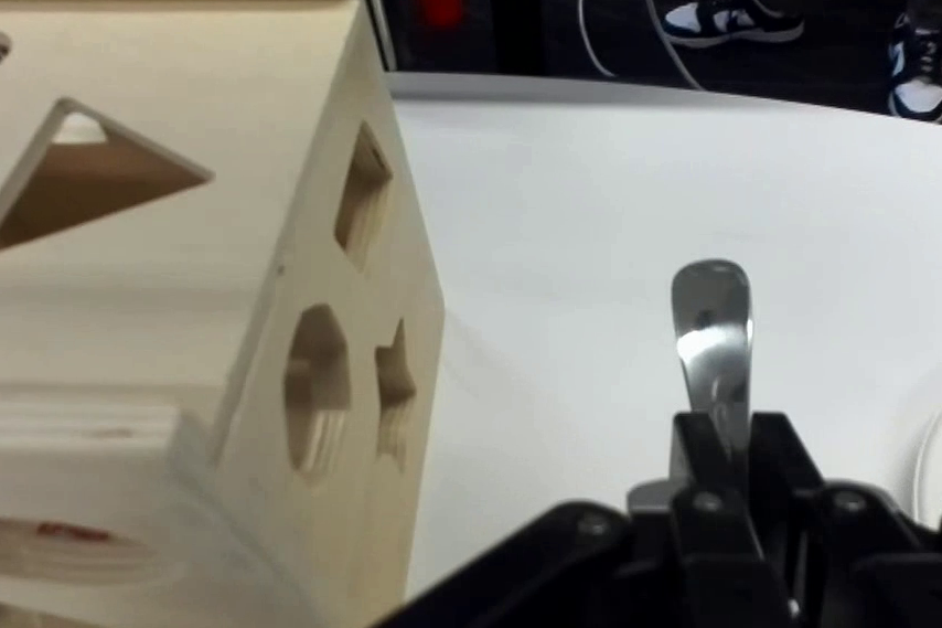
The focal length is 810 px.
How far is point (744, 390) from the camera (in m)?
0.183
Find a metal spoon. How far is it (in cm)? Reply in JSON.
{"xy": [713, 322], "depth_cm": 18.9}
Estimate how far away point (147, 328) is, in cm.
14.1
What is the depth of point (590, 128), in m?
0.366
